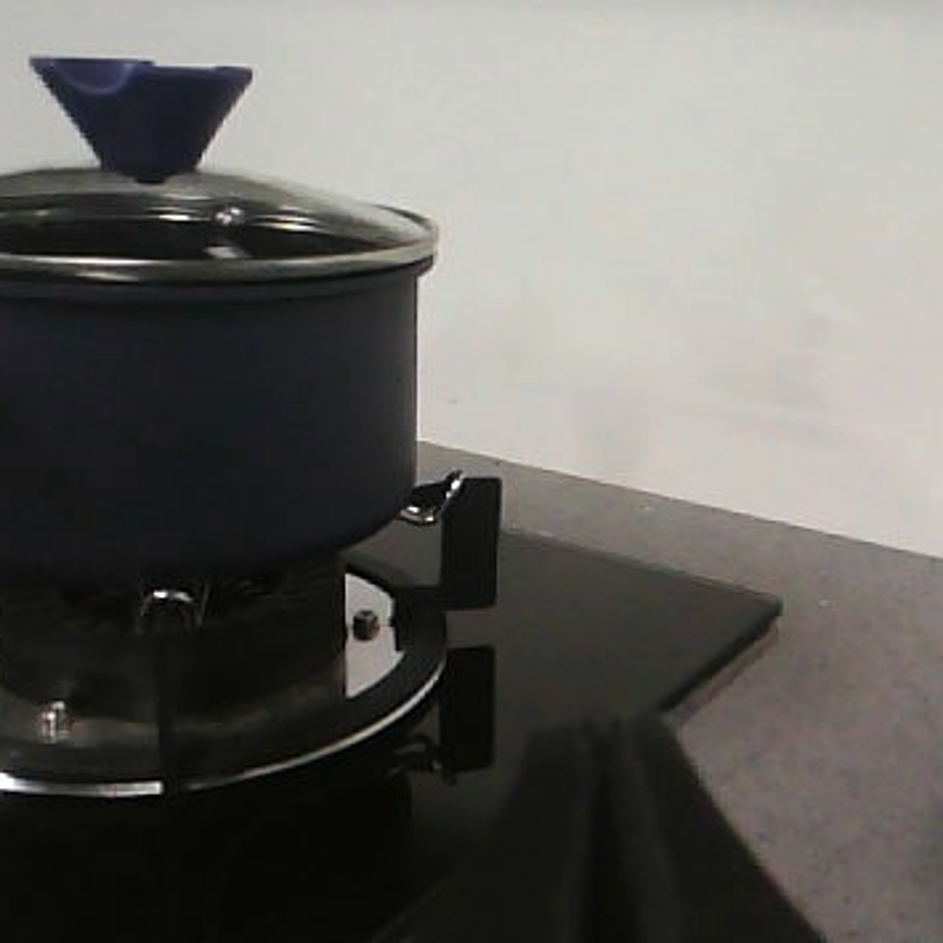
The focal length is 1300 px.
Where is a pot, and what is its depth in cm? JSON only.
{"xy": [131, 367], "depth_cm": 32.5}
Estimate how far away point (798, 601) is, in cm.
52.2
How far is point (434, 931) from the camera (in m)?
0.072
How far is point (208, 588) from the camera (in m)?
0.365
